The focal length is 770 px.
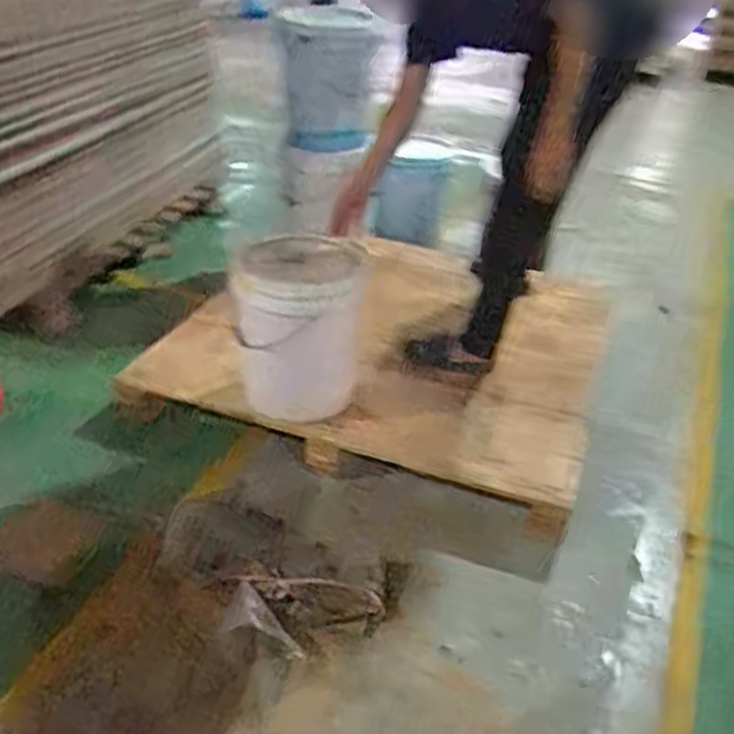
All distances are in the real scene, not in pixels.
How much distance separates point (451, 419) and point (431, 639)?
587mm

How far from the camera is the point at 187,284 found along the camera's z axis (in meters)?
2.834

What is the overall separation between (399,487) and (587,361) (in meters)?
0.728

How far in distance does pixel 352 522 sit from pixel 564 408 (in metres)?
0.691

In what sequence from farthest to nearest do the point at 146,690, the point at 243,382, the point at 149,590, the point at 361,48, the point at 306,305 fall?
the point at 361,48
the point at 243,382
the point at 306,305
the point at 149,590
the point at 146,690

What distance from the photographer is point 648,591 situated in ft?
5.351

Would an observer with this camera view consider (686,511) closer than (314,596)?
No

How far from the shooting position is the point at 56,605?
1543 mm

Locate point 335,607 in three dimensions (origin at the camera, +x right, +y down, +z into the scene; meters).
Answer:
(-0.063, 0.476, 1.520)

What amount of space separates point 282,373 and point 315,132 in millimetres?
1195

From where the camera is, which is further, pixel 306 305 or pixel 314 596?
pixel 306 305

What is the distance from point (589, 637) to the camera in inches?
60.41

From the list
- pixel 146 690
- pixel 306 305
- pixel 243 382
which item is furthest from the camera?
pixel 243 382

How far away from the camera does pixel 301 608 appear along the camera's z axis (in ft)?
4.973

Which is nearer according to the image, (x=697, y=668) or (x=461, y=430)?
(x=697, y=668)

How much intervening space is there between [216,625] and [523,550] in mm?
681

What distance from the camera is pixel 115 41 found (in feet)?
8.133

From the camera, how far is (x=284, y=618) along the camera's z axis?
1498mm

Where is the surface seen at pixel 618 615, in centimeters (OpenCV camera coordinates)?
(51.9, 51.3, 158.9)

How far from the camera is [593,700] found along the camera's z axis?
1441mm

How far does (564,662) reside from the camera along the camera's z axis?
1.496 metres

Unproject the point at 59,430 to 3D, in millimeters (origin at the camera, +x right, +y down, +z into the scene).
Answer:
(-761, 157, 1905)

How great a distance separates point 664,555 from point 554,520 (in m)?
0.264
